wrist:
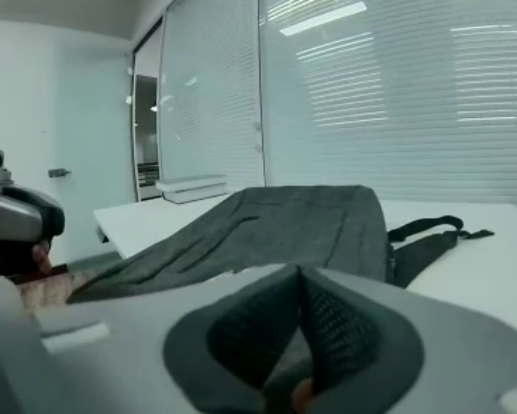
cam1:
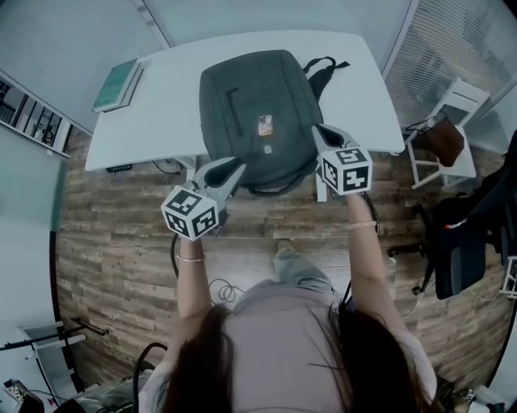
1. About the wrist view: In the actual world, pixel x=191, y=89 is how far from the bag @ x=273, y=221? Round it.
122 cm
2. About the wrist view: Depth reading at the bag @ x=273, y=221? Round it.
36 cm
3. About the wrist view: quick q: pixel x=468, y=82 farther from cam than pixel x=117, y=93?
nope
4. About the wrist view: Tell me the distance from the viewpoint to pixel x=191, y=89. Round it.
121 cm
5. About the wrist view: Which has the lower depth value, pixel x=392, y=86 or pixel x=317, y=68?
pixel x=392, y=86
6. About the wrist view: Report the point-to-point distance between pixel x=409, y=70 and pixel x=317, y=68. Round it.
33 cm
